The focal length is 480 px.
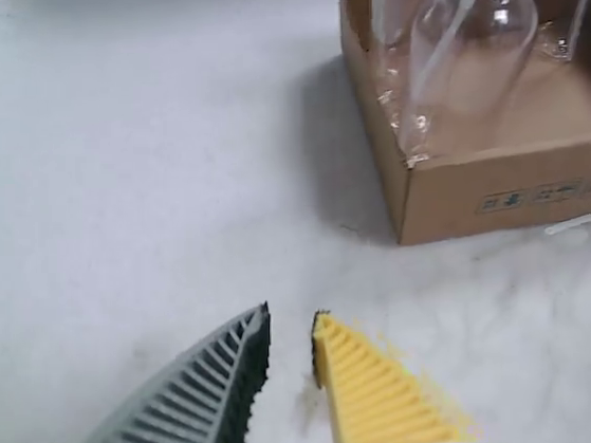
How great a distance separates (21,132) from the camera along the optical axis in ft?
0.906

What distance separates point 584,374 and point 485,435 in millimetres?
42

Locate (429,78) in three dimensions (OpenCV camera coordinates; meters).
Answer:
(0.050, -0.053, 0.176)

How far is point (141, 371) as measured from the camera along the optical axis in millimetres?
185

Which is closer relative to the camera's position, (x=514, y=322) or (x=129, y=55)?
(x=514, y=322)

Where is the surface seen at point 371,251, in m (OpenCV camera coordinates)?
(0.033, 0.013, 0.207)

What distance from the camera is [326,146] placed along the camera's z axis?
0.809 feet

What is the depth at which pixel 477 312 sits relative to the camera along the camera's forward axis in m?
0.185

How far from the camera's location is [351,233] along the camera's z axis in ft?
0.700

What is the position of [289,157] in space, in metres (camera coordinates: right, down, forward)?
(-0.003, -0.033, 0.245)

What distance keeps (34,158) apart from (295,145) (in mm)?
142

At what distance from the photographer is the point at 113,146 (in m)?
0.262

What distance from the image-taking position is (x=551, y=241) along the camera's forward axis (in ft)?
0.657

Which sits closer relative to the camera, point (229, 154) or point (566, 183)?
point (566, 183)

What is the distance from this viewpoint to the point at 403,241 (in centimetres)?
20.4

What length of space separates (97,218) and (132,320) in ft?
0.203

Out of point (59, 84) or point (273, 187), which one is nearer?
point (273, 187)

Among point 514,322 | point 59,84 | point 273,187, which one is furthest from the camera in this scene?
point 59,84

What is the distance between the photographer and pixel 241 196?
0.764 feet

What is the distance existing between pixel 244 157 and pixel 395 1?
0.102 m

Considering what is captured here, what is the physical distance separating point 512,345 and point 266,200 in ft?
0.399

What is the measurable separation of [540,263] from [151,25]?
0.283 metres

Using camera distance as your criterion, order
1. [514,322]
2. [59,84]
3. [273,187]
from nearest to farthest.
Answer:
[514,322] → [273,187] → [59,84]
